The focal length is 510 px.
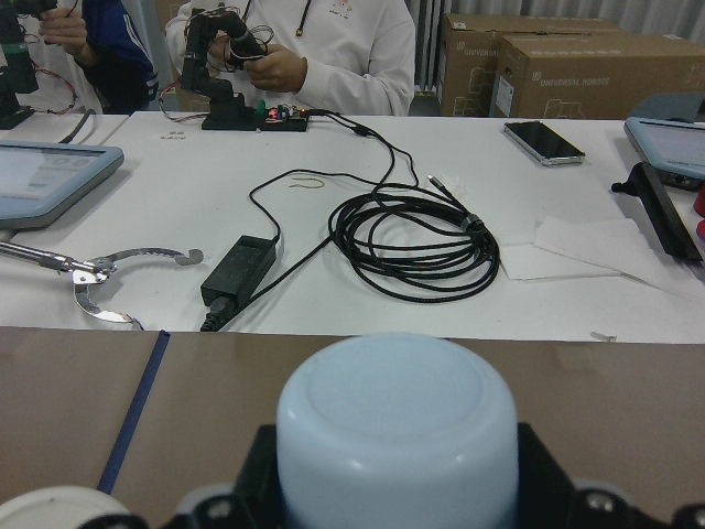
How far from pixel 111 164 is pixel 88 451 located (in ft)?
1.831

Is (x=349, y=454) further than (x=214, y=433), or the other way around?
(x=214, y=433)

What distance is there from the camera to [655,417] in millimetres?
378

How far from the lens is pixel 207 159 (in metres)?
0.870

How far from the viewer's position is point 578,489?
0.116 metres

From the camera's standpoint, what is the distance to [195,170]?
0.840m

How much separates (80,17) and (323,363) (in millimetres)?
1238

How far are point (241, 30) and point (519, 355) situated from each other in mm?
891

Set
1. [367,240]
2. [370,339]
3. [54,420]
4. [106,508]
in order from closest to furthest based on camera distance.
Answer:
1. [370,339]
2. [106,508]
3. [54,420]
4. [367,240]

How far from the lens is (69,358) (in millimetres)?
417

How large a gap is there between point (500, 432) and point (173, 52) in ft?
4.670

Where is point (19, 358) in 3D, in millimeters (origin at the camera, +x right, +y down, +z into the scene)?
(-274, 77, 416)

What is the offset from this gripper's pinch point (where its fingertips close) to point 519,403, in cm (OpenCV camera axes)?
(11.2, 4.7, 22.6)

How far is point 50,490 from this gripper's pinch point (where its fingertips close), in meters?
0.112

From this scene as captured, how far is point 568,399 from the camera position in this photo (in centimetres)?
39.0

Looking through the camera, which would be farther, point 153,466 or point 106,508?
point 153,466

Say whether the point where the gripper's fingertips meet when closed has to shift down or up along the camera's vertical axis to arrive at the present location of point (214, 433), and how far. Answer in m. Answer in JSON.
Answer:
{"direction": "down", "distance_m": 0.062}

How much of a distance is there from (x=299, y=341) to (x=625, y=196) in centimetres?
59.8

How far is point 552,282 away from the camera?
0.618 meters

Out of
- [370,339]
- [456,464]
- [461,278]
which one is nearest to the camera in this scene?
[456,464]

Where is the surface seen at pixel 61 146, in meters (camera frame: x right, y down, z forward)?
(-0.474, -0.192, 0.825)

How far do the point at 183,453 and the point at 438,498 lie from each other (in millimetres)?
296

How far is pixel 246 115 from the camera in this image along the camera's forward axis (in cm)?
98.1

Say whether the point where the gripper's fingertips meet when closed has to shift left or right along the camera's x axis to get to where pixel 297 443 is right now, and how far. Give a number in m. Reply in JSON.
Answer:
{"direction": "left", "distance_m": 0.024}

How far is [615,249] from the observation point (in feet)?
2.188

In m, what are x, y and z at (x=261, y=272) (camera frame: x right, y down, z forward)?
(-0.110, 0.010, 0.606)

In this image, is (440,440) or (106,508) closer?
(440,440)
